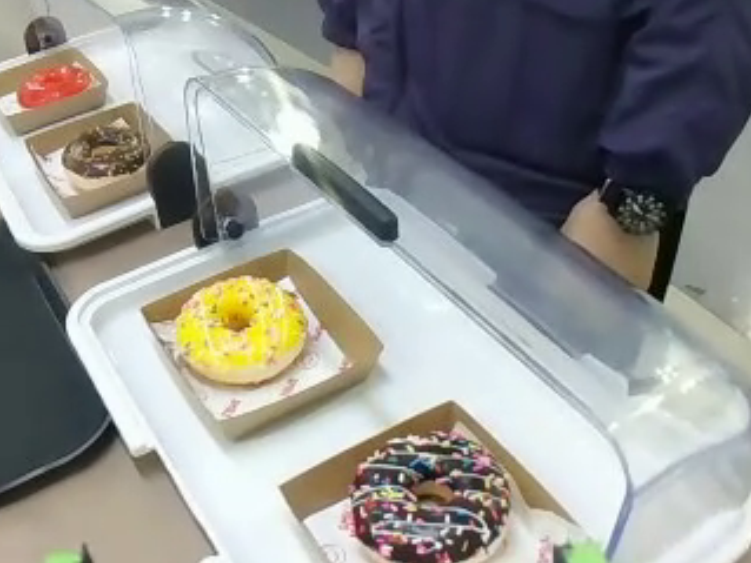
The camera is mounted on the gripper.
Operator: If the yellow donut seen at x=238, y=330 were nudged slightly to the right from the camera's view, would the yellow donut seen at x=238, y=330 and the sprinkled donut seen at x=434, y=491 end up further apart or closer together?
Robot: closer together
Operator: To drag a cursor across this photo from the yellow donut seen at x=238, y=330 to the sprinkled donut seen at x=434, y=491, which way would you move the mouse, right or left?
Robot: right
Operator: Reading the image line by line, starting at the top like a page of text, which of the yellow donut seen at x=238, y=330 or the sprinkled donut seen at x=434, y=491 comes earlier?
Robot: the yellow donut
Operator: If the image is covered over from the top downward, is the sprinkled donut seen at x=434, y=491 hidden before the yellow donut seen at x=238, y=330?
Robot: no
